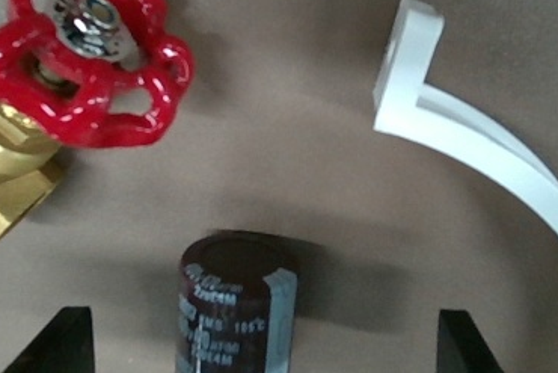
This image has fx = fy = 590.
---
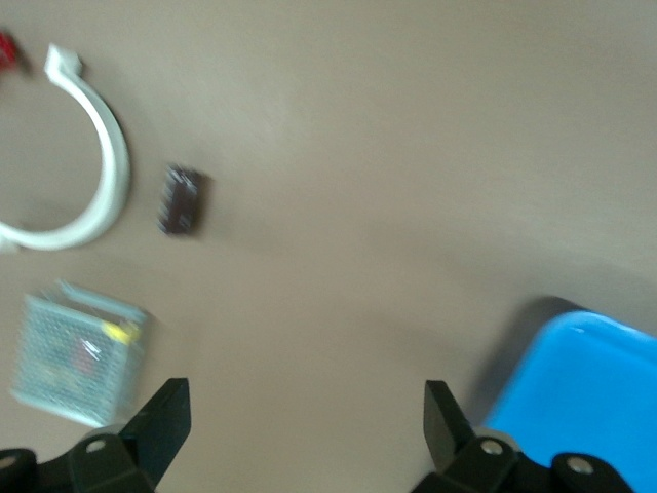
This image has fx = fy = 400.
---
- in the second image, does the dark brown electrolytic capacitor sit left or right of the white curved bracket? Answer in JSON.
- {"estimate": "right"}
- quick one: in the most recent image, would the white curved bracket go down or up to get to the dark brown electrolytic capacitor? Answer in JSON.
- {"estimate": "down"}
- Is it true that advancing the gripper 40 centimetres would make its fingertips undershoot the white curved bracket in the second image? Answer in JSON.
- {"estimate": false}
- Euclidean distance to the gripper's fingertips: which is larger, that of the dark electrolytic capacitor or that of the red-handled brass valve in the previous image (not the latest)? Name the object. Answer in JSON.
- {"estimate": "red-handled brass valve"}
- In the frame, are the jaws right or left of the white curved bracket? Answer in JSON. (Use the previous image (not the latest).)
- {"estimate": "left"}
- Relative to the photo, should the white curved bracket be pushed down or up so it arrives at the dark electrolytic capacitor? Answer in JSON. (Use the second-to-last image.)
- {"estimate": "down"}
